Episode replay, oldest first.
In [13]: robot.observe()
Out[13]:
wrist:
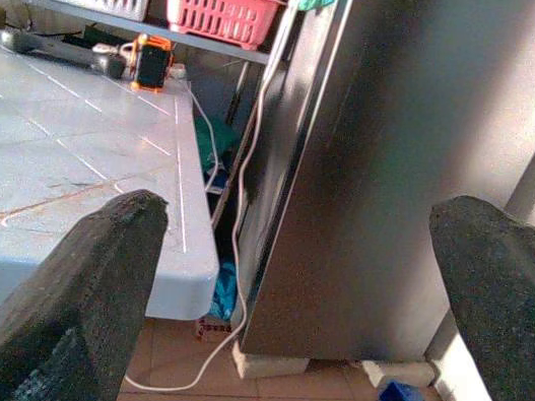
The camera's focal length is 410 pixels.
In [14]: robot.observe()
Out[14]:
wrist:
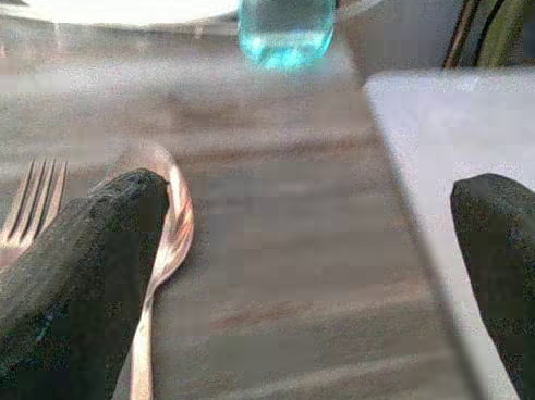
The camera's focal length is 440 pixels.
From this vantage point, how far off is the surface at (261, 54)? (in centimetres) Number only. 30.3
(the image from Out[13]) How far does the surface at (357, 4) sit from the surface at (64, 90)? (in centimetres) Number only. 52.7
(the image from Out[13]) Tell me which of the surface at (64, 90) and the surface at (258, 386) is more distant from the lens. surface at (258, 386)
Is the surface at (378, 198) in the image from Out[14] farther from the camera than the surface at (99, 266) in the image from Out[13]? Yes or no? Yes.
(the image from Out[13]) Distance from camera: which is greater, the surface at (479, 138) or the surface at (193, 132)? surface at (479, 138)
